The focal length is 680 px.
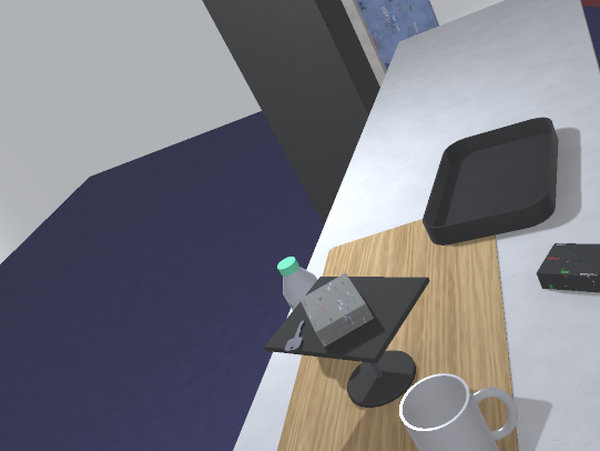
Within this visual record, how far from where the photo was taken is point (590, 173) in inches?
43.27

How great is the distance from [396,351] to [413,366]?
45mm

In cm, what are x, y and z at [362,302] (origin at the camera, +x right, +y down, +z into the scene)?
(7.5, 9.3, 82.5)

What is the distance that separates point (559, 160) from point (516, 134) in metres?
0.140

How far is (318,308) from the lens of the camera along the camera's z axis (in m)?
0.860

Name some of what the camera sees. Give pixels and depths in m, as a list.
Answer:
- box (579, 267): 0.879 m
- tray (494, 183): 1.208 m
- mug (460, 440): 0.676 m

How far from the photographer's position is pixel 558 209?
105.9cm

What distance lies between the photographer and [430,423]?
0.752m

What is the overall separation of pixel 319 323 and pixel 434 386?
0.534 ft

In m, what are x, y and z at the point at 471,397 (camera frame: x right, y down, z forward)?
(0.175, 0.174, 0.690)

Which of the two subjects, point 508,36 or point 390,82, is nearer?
point 508,36

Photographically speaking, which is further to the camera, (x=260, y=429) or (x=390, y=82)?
(x=390, y=82)

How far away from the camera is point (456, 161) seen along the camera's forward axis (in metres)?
1.349

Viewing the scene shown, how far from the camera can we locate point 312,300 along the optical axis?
2.897ft

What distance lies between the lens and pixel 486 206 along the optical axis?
1158 mm

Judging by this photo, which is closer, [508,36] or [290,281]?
[290,281]

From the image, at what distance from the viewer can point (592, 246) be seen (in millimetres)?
901

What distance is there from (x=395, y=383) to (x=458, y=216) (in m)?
0.390
